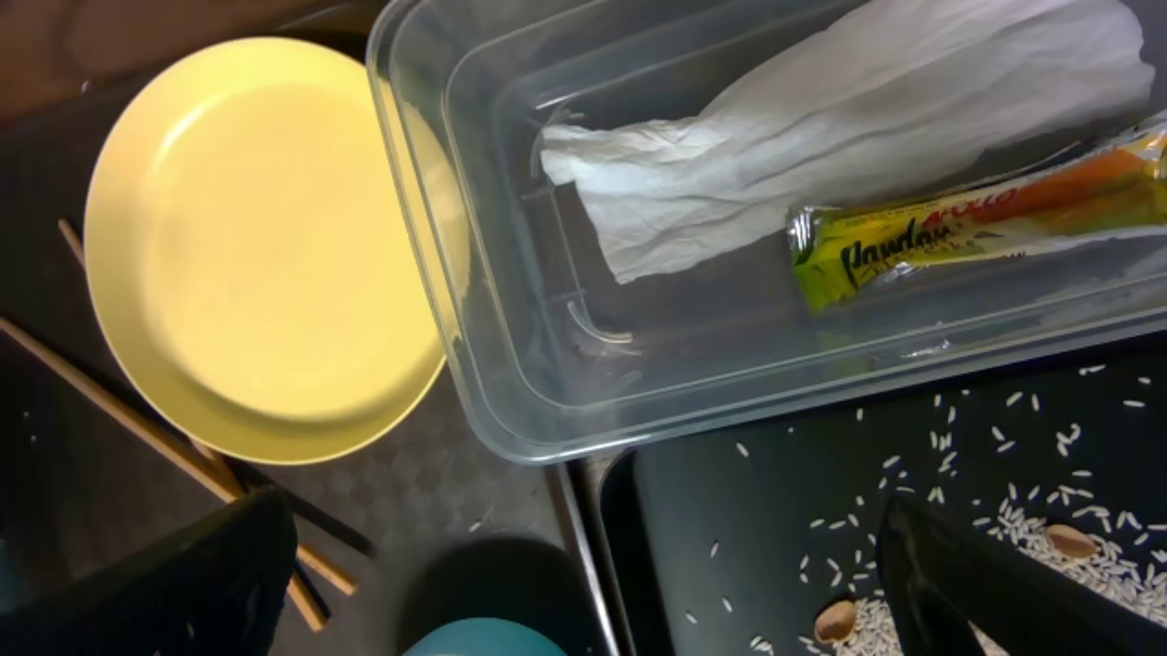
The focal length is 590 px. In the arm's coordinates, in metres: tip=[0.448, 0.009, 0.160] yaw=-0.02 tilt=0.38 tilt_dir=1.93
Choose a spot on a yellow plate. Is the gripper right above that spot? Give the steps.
Yellow plate: at (265, 317)
Going straight down, the gripper lands at: (615, 436)
Offset right in the picture: about -0.177 m
Offset up in the picture: about 0.023 m
Picture right, in the arm's axes = (cos(yaw), sin(yaw)) = (cos(-0.02), sin(-0.02)) = (1.000, -0.020)
Picture up, in the arm's axes = (-sin(yaw), cos(yaw)) = (0.020, 1.000)
Move = offset right * picture right + offset up * picture up = -0.177 * (1.000, -0.020) + 0.023 * (0.020, 1.000) = (-0.177, 0.027) m
New position = tip + move = (0.448, 0.009) + (-0.177, 0.027) = (0.271, 0.036) m
Length of the move = sqrt((-0.177)^2 + 0.027^2) = 0.179 m
Lined up (within 0.02 m)? 0.179 >= 0.02, so no
